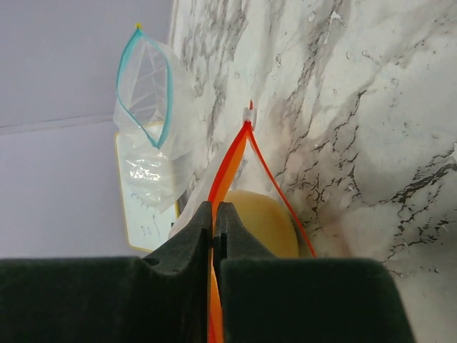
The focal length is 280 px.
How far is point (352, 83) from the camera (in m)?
0.136
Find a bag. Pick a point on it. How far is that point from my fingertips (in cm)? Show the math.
Where the fingertips would meet: at (216, 207), depth ≈ 14.9 cm
Bag: at (158, 113), depth ≈ 55.3 cm
Ahead = object depth - fingertip depth = 55.3 - 14.9 = 40.4 cm
Right of the fingertips ≈ -13.4 cm
Down from the fingertips ≈ -13.4 cm
Straight-line distance = √(ahead² + right² + down²) = √(40.4² + (-13.4)² + (-13.4)²) = 44.6 cm
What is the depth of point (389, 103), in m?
0.118
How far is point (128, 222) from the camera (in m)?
0.718
